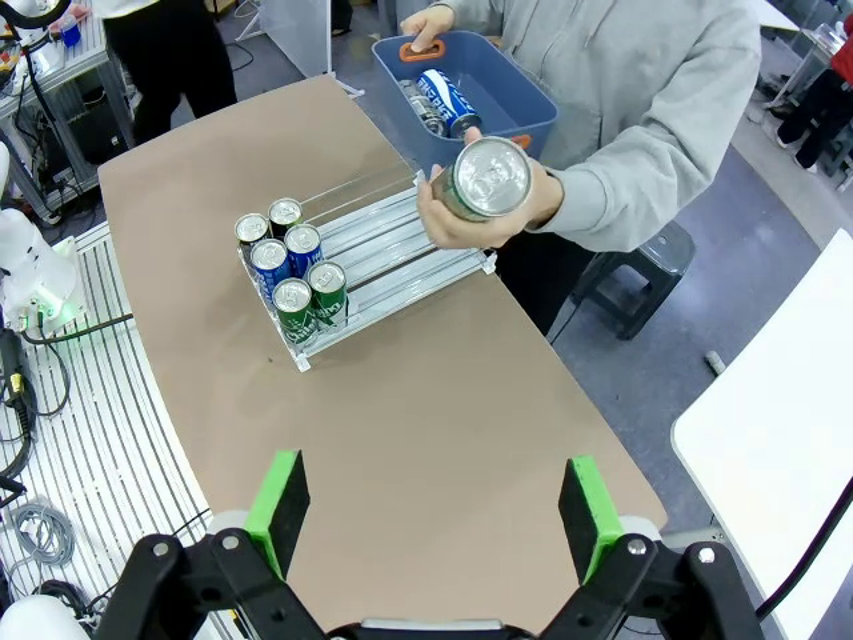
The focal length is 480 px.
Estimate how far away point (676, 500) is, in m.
1.619
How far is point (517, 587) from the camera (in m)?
0.620
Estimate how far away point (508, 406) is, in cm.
73.7
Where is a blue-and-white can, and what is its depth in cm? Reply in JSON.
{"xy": [271, 266], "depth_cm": 63.3}
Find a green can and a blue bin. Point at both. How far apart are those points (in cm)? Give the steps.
Green can: at (327, 279), depth ≈ 63.4 cm
Blue bin: at (513, 107), depth ≈ 67.6 cm
Gap across the image ≈ 38.4 cm
Depth gap = 67.6 − 63.4 = 4.2 cm
Straight-line distance = √(gap across the image² + depth gap²) = √(38.4² + 4.2²) = 38.6 cm
